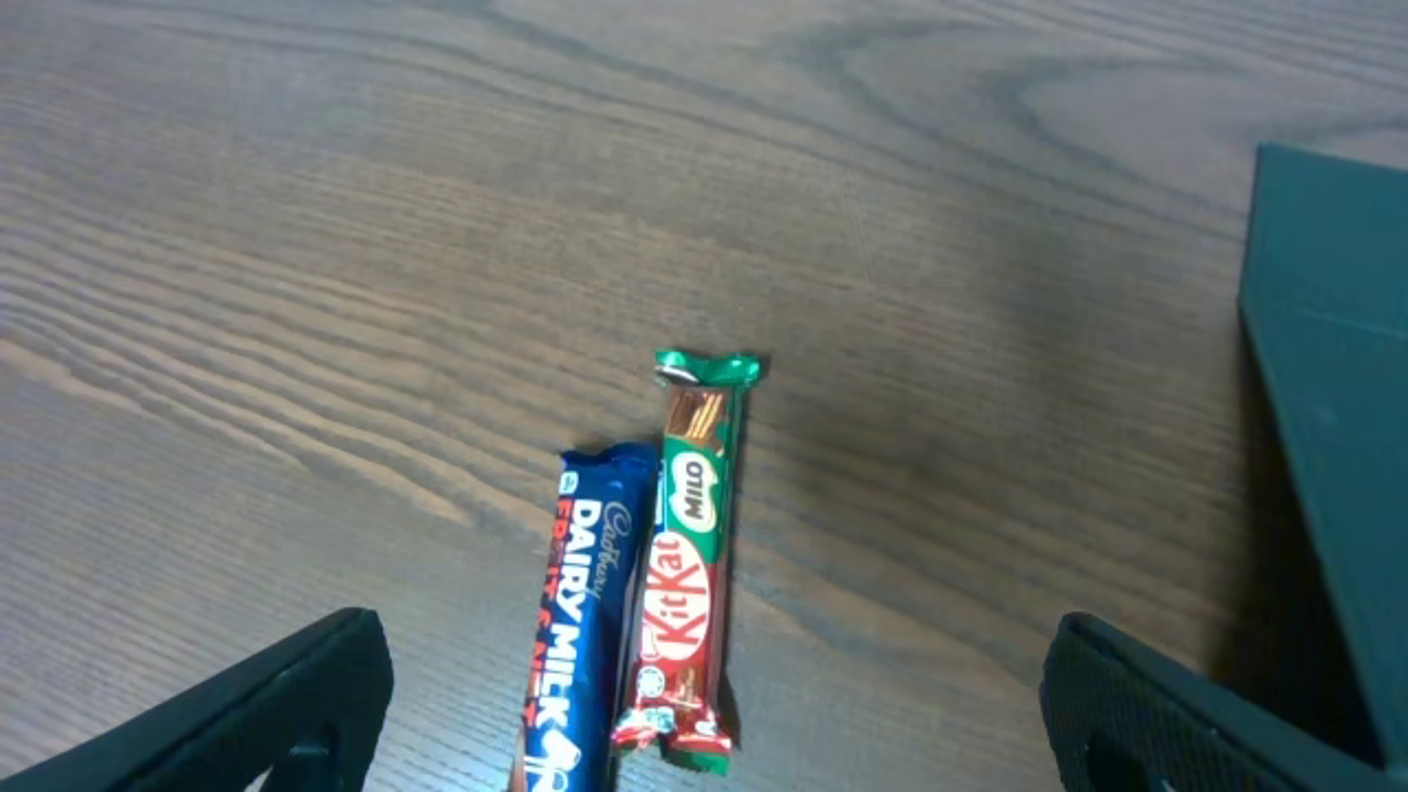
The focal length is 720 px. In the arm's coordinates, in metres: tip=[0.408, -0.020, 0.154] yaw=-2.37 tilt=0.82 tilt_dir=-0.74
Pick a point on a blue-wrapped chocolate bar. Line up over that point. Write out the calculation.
Blue-wrapped chocolate bar: at (608, 480)
Spot straight below the gripper: (733, 660)
Gap right in the image ≈ -0.043 m
Gap up in the image ≈ 0.059 m
Image right, in the arm's axes = (cos(yaw), sin(yaw)) = (cos(-2.37), sin(-2.37)) = (-0.717, -0.697)
Image up, in the arm's axes = (-sin(yaw), cos(yaw)) = (0.697, -0.717)
Move = gap right × image right + gap up × image up = -0.043 × (-0.717, -0.697) + 0.059 × (0.697, -0.717) = (0.072, -0.012) m
Goal = tip + move = (0.408, -0.020) + (0.072, -0.012) = (0.480, -0.032) m
Distance to move = √(0.072² + (-0.012)²) = 0.073 m
Lined up to begin with (within 0.02 m)? 0.073 ≥ 0.02, so no
